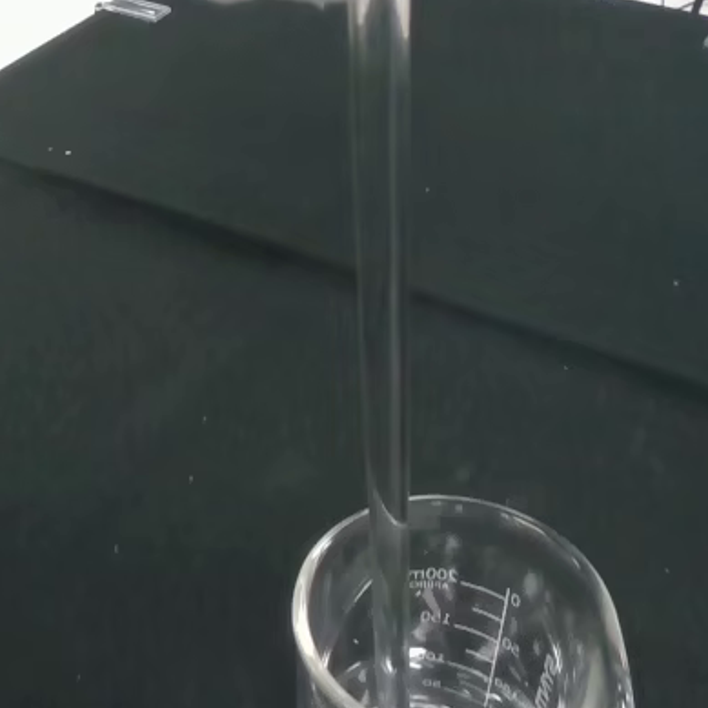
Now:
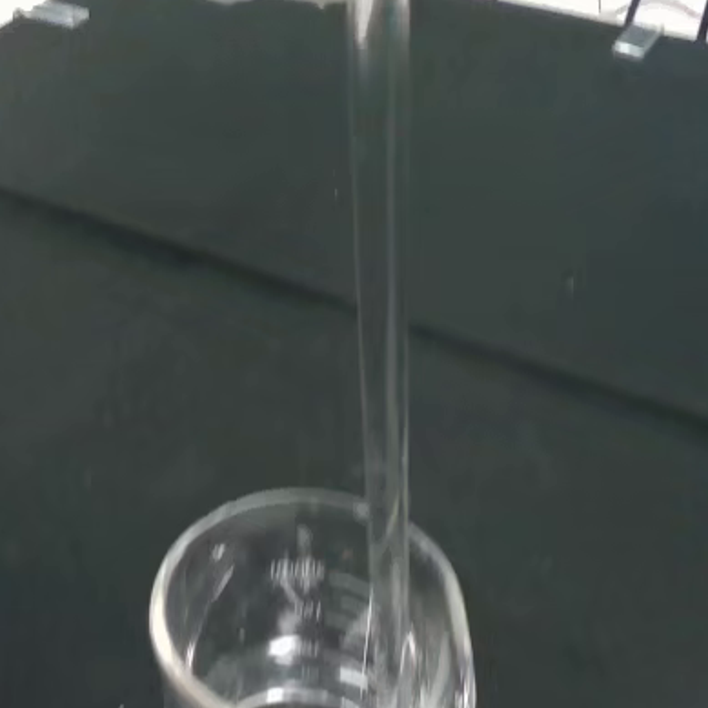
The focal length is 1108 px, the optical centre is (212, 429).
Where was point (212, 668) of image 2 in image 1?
[344, 674]
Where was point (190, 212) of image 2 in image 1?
[282, 209]
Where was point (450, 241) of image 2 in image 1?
[551, 240]
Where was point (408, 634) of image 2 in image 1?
[554, 649]
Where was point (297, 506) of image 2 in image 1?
[441, 513]
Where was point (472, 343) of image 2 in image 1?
[578, 345]
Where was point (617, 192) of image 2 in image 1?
out of view
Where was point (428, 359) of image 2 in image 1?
[533, 362]
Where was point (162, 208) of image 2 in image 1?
[254, 206]
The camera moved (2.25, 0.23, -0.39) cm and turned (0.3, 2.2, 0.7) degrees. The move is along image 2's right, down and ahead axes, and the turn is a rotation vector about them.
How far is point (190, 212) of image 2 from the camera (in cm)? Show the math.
Match in image 1: (282, 209)
Lens distortion: small
Corrected for the turn = (282, 209) rotated by (-0.3, -2.2, -0.7) degrees = (237, 215)
Disparity in x = 237 - 190 = 47 px
Pixels from centre = 237 - 212 = 25 px
Depth = (focal length * move right - pixels from centre * move ahead) / disparity = (1108 * 2.25 - 25 * (-0.39)) / 47 = (2493 - (-9.75)) / 47 = 2502.75 / 47 = 53.2 cm
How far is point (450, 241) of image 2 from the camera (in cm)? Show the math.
Match in image 1: (551, 240)
Lens distortion: small
Corrected for the turn = (551, 240) rotated by (-0.3, -2.2, -0.7) degrees = (502, 244)
Disparity in x = 502 - 450 = 52 px
Pixels from centre = 502 - 212 = 290 px
Depth = (focal length * move right - pixels from centre * move ahead) / disparity = (1108 * 2.25 - 290 * (-0.39)) / 52 = (2493 - (-113.1)) / 52 = 2606.1 / 52 = 50.1 cm
